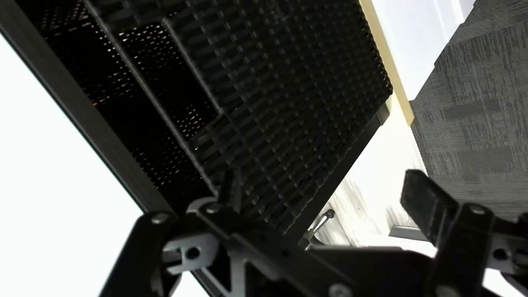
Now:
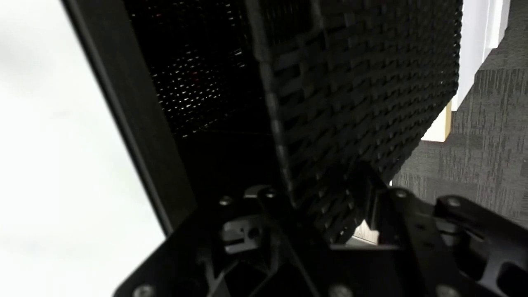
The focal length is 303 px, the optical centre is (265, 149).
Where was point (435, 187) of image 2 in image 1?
[468, 159]
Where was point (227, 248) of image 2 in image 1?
on the gripper
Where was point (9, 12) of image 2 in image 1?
[74, 162]
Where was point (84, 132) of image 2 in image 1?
[116, 203]
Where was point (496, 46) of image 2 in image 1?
[462, 21]
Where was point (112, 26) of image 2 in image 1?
[116, 151]
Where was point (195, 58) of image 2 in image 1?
[196, 116]
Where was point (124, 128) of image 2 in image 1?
[134, 196]
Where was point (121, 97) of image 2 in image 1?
[128, 182]
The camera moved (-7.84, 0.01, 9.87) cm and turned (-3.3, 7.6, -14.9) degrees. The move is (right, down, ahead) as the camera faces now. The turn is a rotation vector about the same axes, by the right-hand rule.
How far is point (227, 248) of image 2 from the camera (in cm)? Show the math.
In image 1: it moves with the camera, so can't triangulate
Depth by eye ≈ 11.6 cm
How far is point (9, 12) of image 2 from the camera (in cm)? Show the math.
In image 1: (74, 162)
Lens distortion: small
Corrected for the turn = (74, 162) rotated by (3.3, -7.6, 14.9) degrees = (18, 85)
Parallax in y = 85 − 12 = 73 px
Pixels from centre = 85 − 149 = -64 px
Depth = (focal length × move down − pixels from centre × move ahead) / parallax = (303 × 0.01 − (-64) × 9.87) / 73 = (3.03 − (-631.68)) / 73 = 634.71 / 73 = 8.7 cm
